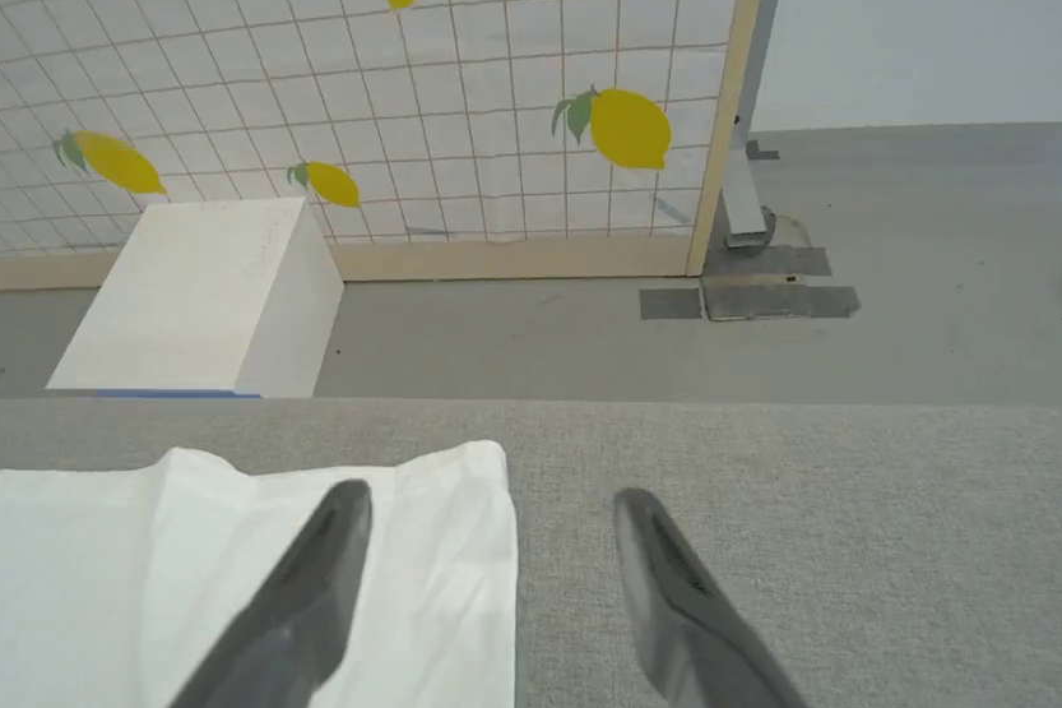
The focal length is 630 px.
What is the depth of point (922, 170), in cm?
81.5
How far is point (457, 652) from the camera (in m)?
0.223
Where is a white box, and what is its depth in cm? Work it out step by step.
Position in the image: (217, 297)
Edge pixels: (99, 291), (340, 299)
Span in the image = √((340 - 99)² + (299 - 291)²) = 241 px
Real span ≈ 28.6 cm
Depth = focal length · real span / span in the image = 630 · 28.6 / 241 = 74.8 cm
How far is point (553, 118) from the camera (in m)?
0.636
